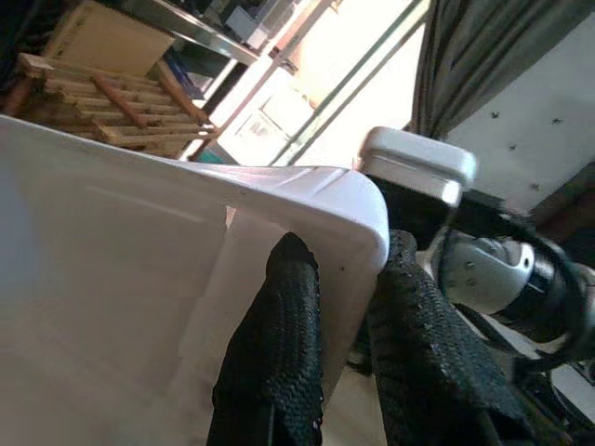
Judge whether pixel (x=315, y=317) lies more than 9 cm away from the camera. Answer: No.
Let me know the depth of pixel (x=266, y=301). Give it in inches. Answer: Pixel (x=266, y=301) sits about 2.7 in away.
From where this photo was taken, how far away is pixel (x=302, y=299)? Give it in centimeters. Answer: 6.8 cm from the camera.
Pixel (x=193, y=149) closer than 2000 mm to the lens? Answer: Yes.
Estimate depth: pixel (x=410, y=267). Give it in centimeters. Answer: Around 7.6 cm.
